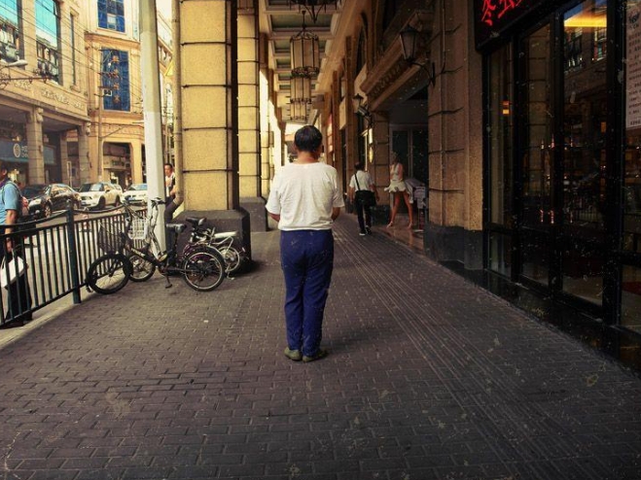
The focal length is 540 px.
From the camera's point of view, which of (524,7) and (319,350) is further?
(524,7)

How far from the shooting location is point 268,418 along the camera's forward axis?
334 cm

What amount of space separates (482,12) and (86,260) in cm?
637

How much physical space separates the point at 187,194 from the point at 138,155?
1978 inches

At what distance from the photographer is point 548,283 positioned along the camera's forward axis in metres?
6.23

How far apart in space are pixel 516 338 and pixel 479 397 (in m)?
1.47

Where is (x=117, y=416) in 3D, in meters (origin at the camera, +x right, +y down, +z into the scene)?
(-1.28, 1.11, 3.39)

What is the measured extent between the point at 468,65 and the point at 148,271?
5.61m

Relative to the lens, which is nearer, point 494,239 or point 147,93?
point 494,239

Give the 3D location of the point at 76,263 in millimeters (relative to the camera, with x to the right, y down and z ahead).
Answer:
(-3117, 303, 6825)

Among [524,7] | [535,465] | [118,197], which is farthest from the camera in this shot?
[118,197]

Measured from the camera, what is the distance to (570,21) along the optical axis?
558 cm

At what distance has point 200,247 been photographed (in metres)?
7.36

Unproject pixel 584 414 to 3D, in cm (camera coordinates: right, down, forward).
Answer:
(160, 106, 333)

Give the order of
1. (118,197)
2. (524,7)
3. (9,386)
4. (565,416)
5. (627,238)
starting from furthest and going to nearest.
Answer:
(118,197) > (524,7) > (627,238) > (9,386) > (565,416)

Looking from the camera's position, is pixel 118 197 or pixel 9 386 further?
pixel 118 197

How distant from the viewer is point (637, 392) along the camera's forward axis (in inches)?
143

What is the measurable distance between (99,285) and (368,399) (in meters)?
5.10

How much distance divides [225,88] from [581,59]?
5201 millimetres

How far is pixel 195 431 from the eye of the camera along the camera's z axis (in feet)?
10.4

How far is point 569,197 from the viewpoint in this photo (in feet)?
18.7

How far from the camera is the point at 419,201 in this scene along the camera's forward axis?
1637 centimetres

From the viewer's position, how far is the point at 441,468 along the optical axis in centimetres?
274
